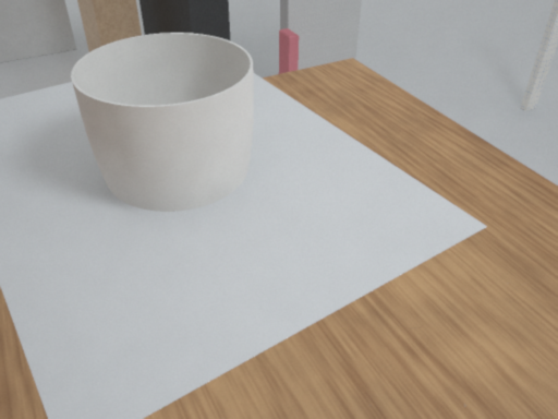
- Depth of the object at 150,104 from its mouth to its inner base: 12 centimeters
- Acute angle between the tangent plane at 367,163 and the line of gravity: 90°
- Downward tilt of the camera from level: 39°
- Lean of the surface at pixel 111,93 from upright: 2°
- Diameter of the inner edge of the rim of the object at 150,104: 18 centimeters
